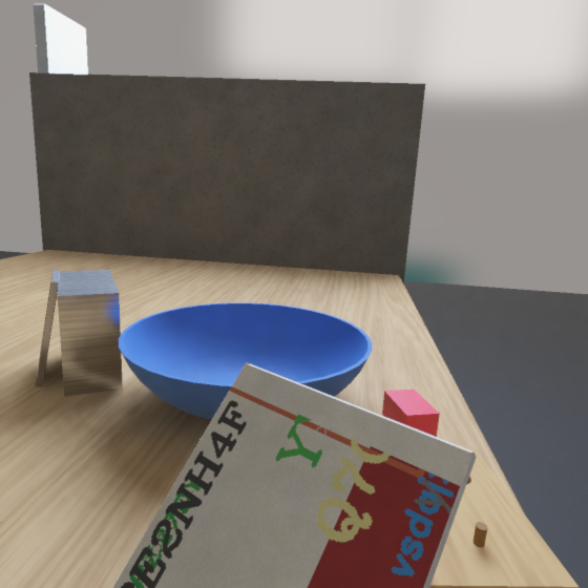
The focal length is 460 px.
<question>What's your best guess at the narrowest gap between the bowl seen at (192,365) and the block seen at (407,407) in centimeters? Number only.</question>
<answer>2.5</answer>
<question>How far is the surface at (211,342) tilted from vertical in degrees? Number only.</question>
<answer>46</answer>
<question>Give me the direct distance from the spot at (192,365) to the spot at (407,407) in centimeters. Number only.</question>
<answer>18.2</answer>
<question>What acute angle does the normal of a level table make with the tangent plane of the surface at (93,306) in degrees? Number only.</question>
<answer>0</answer>
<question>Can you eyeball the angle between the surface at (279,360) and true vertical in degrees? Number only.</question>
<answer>58</answer>
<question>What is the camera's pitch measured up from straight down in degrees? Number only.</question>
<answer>77</answer>
